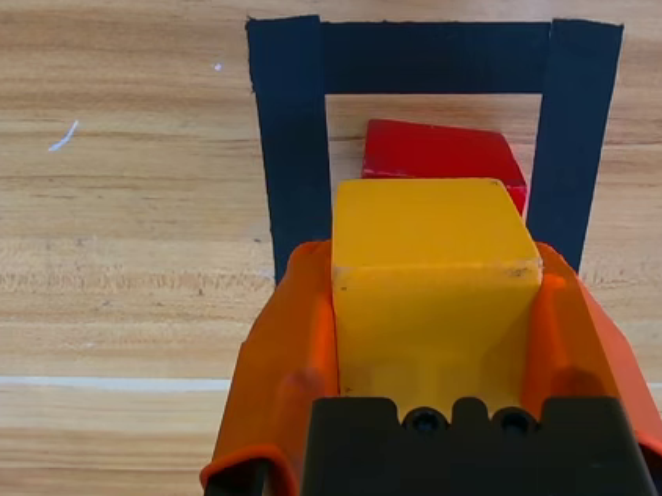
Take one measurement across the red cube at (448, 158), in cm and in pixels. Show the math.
Physical size ≈ 4.4 cm
Edge pixels: (365, 139), (523, 176)
Size in the image = √((523 - 365)² + (176 - 139)²) = 162 px
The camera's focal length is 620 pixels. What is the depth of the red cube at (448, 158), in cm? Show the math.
Distance = focal length · physical size / size in the image = 620 · 4.4 / 162 = 16.8 cm
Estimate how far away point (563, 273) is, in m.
0.125
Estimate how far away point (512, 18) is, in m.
0.166
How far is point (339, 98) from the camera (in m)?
0.177
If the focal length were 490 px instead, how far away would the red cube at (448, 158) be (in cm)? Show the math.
Distance = focal length · physical size / size in the image = 490 · 4.4 / 162 = 13.3 cm
